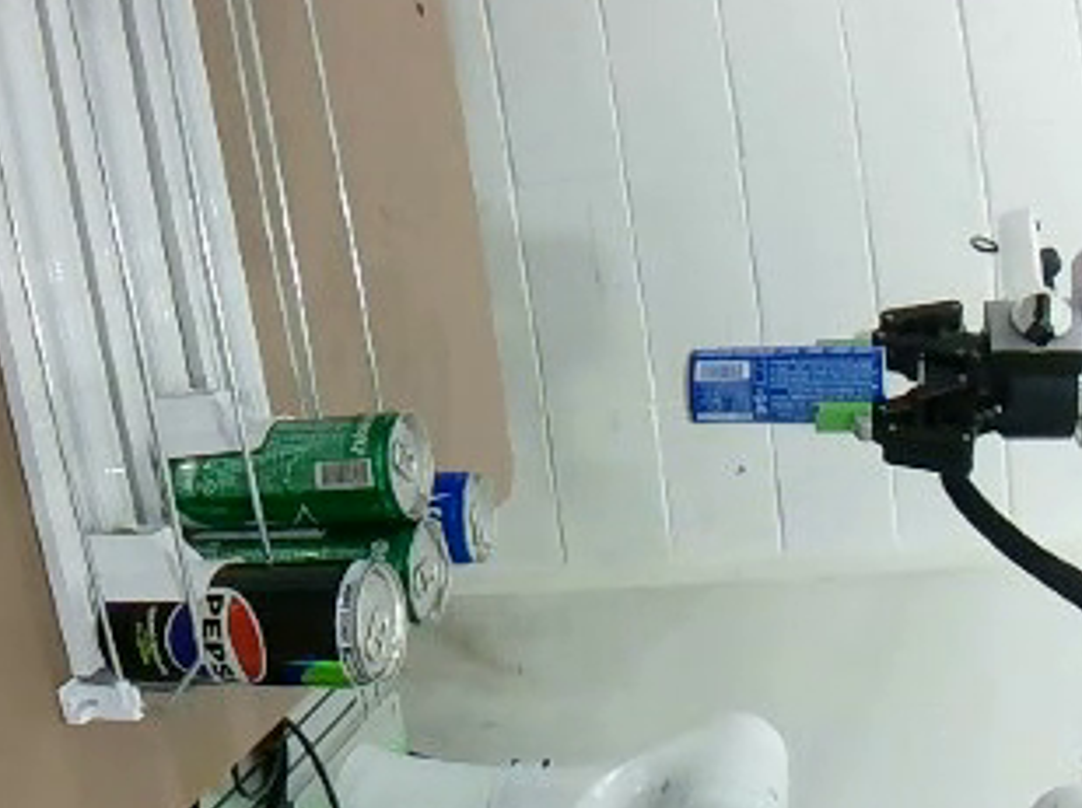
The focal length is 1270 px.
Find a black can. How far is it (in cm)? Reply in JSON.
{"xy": [281, 624], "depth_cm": 53.2}
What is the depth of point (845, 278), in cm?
184.8
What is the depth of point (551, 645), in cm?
215.6
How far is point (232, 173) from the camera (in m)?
0.737
